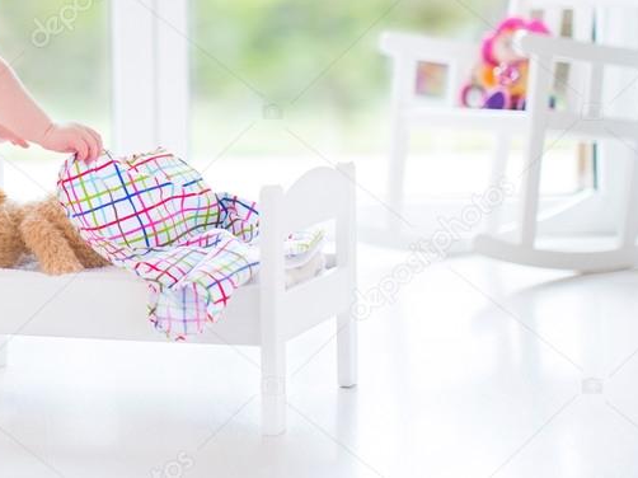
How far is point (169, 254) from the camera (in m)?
4.151
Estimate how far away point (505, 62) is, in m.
5.373
